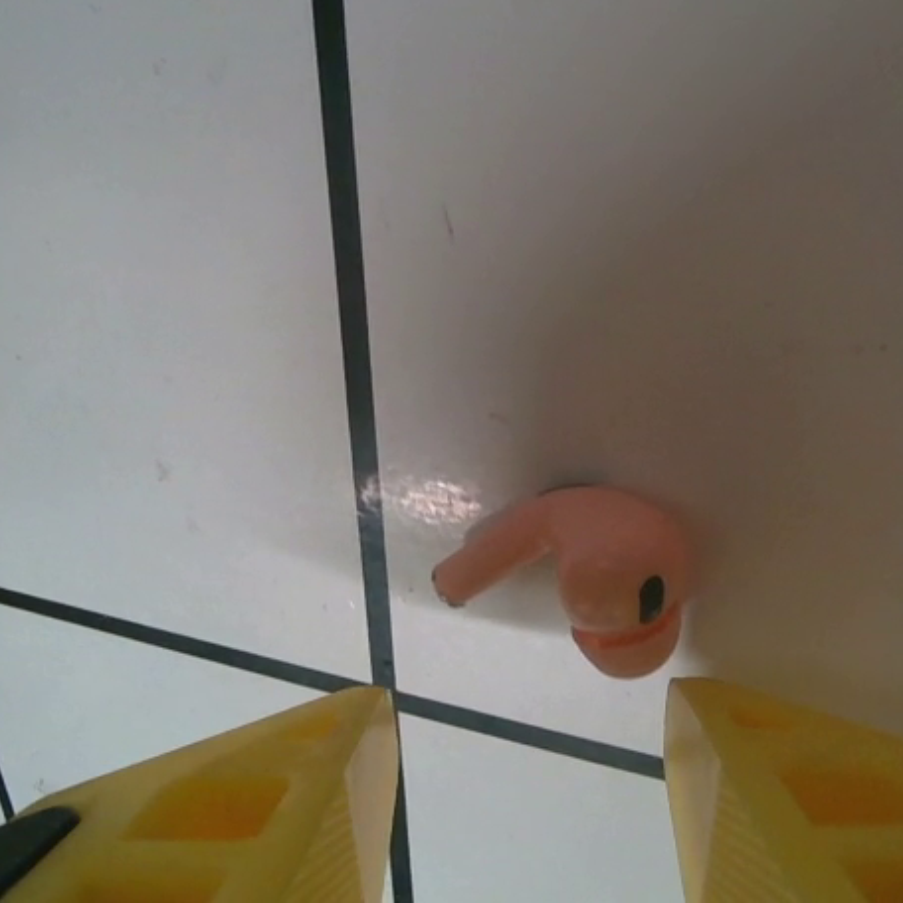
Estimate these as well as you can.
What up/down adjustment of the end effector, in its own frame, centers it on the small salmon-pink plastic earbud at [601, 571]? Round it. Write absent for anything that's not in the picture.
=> To bring the jaws onto the small salmon-pink plastic earbud at [601, 571] vertically in the wrist view, the gripper should travel 2 centimetres up.
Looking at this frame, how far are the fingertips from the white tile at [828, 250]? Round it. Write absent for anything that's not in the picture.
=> Right now, the white tile at [828, 250] is 6 centimetres from the gripper tips.
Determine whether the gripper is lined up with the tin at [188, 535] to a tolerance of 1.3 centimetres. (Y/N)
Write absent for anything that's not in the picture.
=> absent
